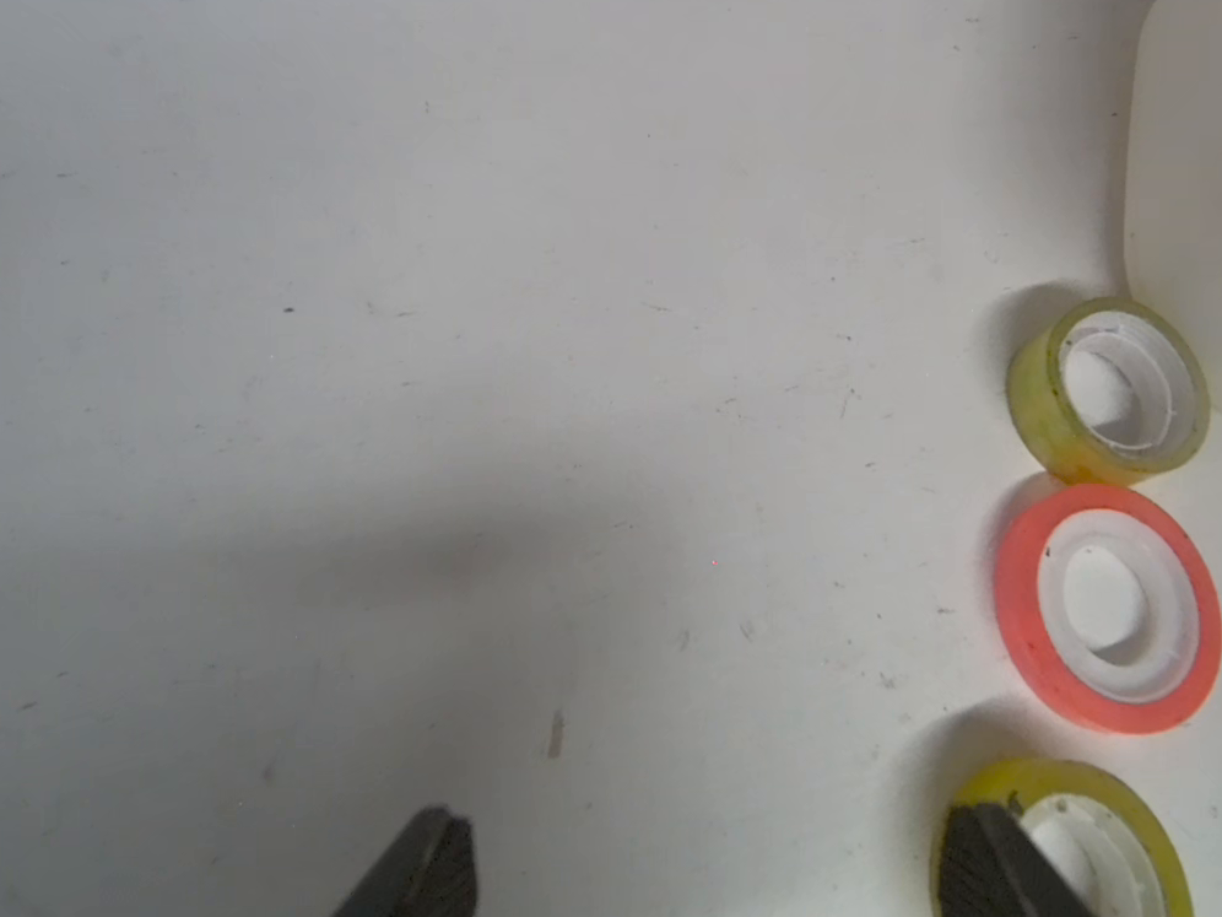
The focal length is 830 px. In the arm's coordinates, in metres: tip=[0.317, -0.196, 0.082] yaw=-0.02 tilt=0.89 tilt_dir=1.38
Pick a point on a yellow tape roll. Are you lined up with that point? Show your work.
Yellow tape roll: pixel (1108, 398)
Spot straight below the gripper: (638, 802)
Offset right in the picture ≈ 0.115 m
Offset up in the picture ≈ 0.085 m
Picture right, in the arm's axes = (cos(yaw), sin(yaw)) = (cos(-0.02), sin(-0.02)) = (1.000, -0.020)
Picture up, in the arm's axes = (-sin(yaw), cos(yaw)) = (0.020, 1.000)
Move = offset right · picture right + offset up · picture up = 0.115 · (1.000, -0.020) + 0.085 · (0.020, 1.000) = (0.117, 0.083) m
Goal = tip + move = (0.317, -0.196) + (0.117, 0.083) = (0.434, -0.113) m
Distance to move = √(0.117² + 0.083²) = 0.143 m
Lined up (within 0.02 m)? 0.143 ≥ 0.02, so no
